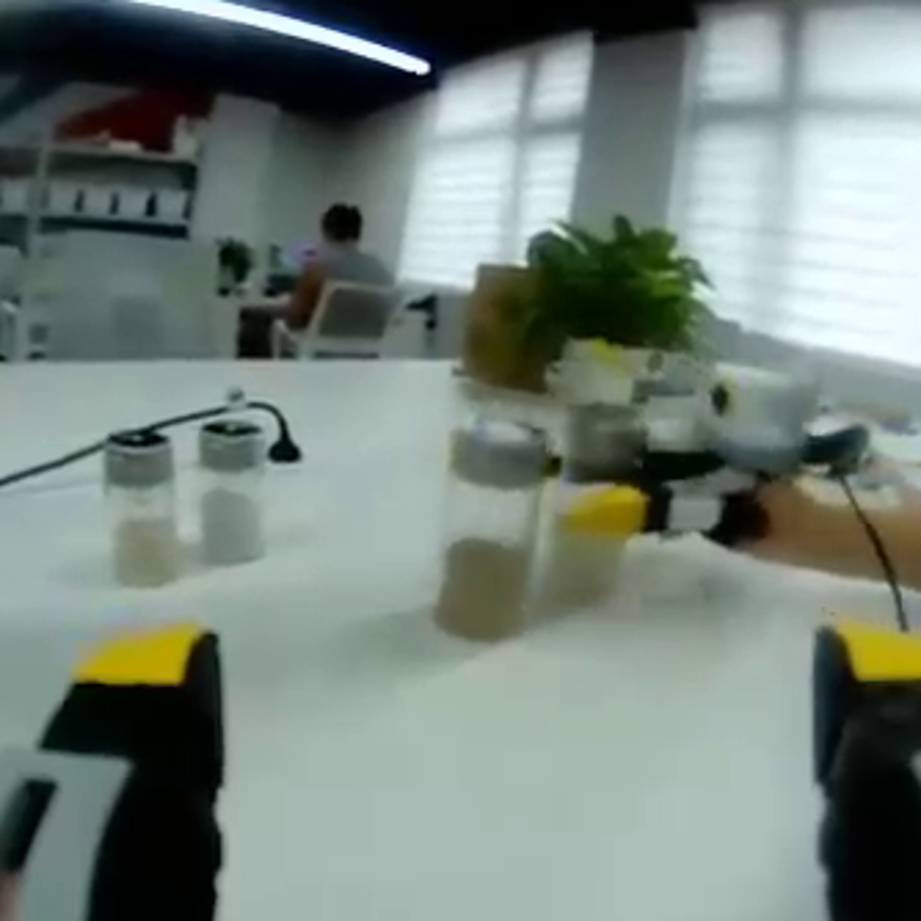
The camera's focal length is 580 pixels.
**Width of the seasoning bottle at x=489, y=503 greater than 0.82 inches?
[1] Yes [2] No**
[1]

